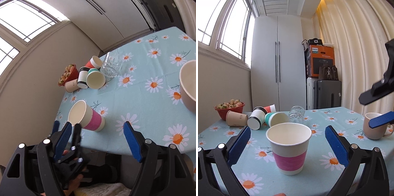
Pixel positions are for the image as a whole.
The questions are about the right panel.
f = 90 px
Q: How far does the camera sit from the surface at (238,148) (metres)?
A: about 0.069 m
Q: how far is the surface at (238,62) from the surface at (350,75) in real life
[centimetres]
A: about 155.5 cm
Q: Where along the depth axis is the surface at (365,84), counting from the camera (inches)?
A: about 32.3 in
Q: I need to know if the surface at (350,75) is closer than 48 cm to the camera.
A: no
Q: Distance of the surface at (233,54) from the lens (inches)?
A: about 35.3 in
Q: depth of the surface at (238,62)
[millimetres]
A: about 1083 mm
